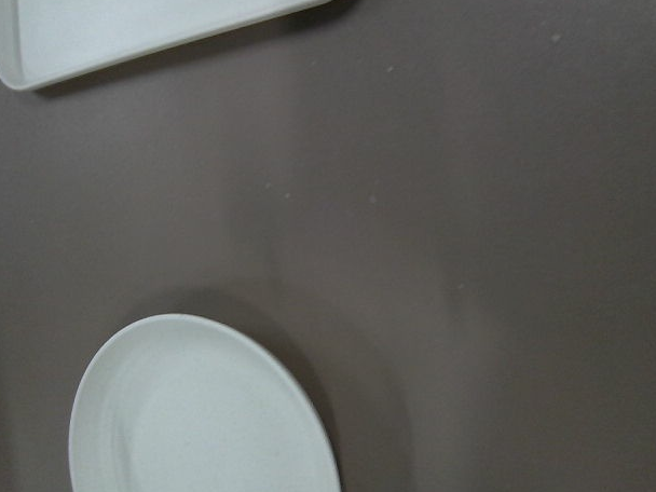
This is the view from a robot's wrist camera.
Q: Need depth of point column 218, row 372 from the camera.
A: 30.1 centimetres
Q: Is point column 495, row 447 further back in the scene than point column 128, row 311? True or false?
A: false
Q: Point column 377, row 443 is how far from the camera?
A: 27.1 centimetres
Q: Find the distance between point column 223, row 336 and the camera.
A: 28.6 centimetres
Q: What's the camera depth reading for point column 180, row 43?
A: 30.7 centimetres
